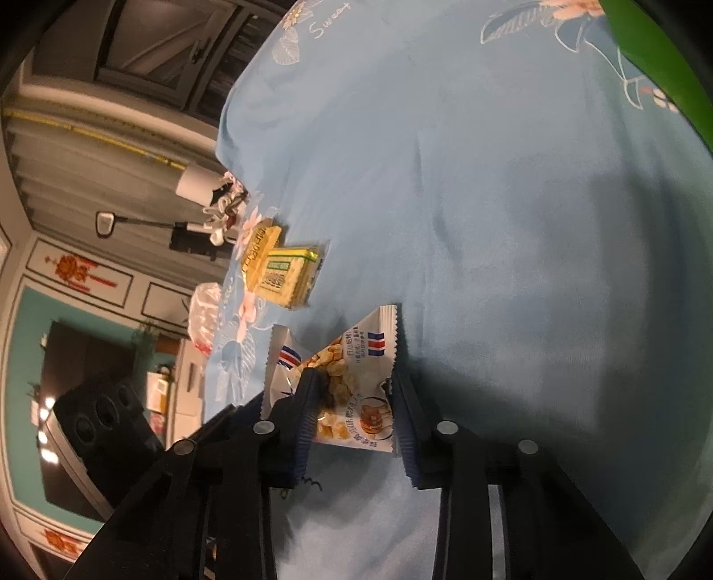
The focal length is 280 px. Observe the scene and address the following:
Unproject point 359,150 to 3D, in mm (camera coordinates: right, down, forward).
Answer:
(5, -150, 239)

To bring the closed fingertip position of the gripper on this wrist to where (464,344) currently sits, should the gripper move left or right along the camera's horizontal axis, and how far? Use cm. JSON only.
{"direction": "right", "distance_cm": 4.4}

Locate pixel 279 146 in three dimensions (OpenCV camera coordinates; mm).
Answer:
(-153, -322, 480)

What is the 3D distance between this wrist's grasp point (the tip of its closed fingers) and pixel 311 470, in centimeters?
8.1

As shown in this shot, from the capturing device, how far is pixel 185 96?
82.0cm

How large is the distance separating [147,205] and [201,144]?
551 millimetres

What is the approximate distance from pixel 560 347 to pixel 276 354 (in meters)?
0.14

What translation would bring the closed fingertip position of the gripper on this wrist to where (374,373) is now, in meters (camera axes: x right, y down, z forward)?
(0.008, -0.006, -0.010)

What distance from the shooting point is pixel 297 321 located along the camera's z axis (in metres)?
0.23

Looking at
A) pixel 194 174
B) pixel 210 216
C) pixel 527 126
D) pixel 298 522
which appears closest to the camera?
pixel 527 126

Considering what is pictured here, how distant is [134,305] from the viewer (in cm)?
178.8

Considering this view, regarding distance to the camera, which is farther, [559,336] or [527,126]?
[527,126]

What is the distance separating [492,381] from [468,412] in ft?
0.05

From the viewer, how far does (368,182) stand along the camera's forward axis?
20.8cm

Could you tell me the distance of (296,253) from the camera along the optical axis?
239mm

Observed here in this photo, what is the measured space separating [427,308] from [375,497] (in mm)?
97

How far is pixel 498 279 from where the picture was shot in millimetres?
102

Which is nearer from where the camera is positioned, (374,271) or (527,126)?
(527,126)

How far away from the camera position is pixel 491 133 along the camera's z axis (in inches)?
4.74

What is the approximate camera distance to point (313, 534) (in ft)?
0.42

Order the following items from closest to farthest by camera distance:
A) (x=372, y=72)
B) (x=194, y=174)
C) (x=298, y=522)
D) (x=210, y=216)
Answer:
1. (x=298, y=522)
2. (x=372, y=72)
3. (x=210, y=216)
4. (x=194, y=174)

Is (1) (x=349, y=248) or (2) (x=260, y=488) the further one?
(1) (x=349, y=248)

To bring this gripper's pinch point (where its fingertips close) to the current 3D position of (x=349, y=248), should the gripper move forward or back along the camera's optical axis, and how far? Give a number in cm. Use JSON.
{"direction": "forward", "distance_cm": 7.1}

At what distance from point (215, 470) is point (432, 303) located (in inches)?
4.40

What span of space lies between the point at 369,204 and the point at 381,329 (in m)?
0.11

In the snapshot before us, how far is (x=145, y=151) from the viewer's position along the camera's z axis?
86.2 centimetres

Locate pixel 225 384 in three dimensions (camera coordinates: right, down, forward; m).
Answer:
(-0.176, 0.110, 0.335)
